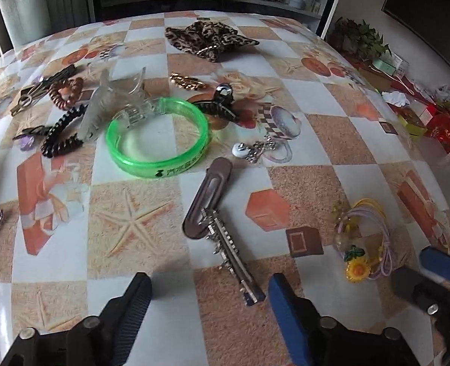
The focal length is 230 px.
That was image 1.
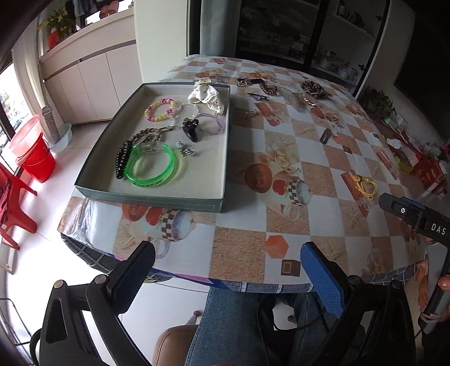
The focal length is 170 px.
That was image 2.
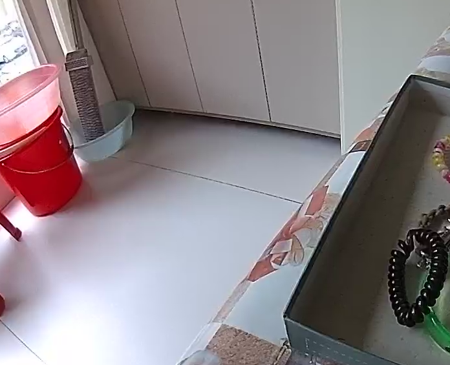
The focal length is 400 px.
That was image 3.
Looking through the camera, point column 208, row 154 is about 139.8 centimeters away.
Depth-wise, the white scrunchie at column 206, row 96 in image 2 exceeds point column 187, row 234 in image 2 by 8.7 centimeters.
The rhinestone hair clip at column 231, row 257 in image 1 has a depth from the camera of 12.5 centimeters.
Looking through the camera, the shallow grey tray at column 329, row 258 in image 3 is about 22.8 centimeters away.
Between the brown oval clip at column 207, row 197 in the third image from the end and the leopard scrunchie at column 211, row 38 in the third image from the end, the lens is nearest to the brown oval clip.
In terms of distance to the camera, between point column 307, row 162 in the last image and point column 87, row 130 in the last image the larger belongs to point column 87, row 130 in the last image.
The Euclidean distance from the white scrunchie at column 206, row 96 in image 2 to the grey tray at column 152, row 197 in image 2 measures 21.7 centimeters.
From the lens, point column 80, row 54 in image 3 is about 143.1 centimeters away.
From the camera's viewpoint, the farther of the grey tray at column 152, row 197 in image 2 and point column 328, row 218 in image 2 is point column 328, row 218 in image 2.
